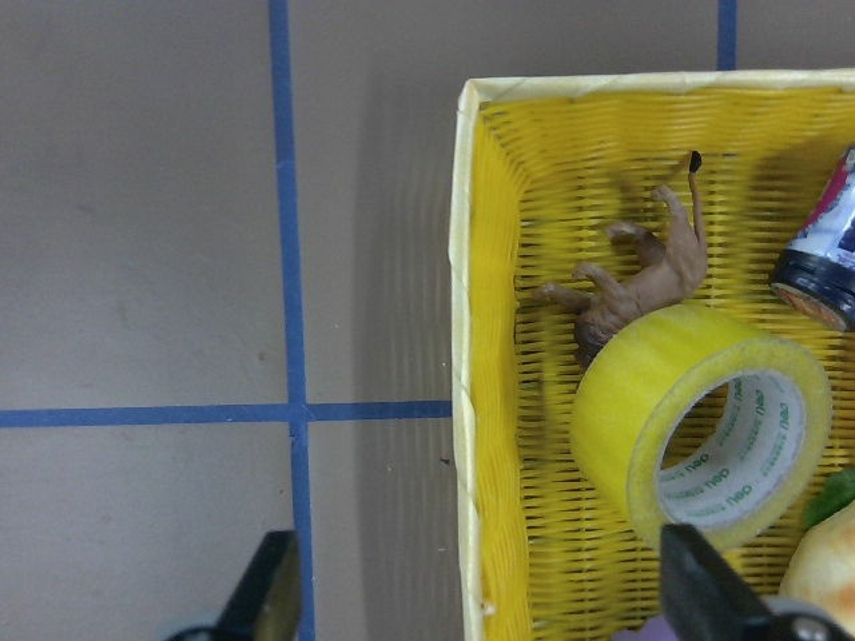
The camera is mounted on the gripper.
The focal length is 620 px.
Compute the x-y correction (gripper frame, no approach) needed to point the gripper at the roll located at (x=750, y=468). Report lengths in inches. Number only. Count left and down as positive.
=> (-5.8, 1.1)
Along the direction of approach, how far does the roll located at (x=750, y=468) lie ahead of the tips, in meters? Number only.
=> 0.145
